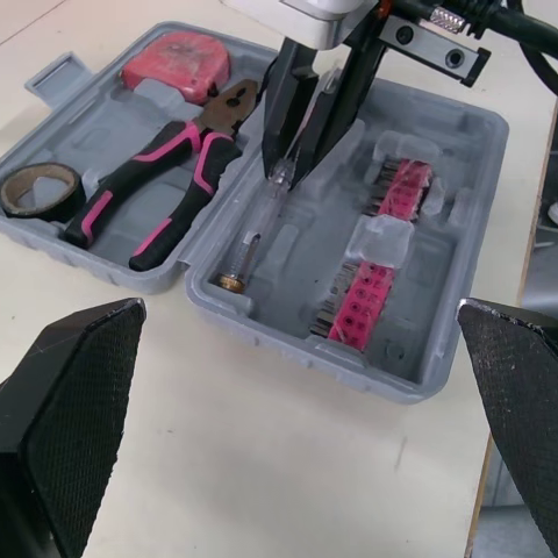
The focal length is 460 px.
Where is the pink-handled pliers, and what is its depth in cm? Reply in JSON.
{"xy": [195, 202], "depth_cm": 24.2}
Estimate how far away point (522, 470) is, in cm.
7.7
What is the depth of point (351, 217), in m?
0.246
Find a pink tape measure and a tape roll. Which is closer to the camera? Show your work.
Pink tape measure: pixel (187, 68), depth ≈ 29.7 cm
Tape roll: pixel (40, 188), depth ≈ 24.8 cm
Compare the depths: 24.8 < 29.7
Closer: tape roll
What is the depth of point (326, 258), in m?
0.232
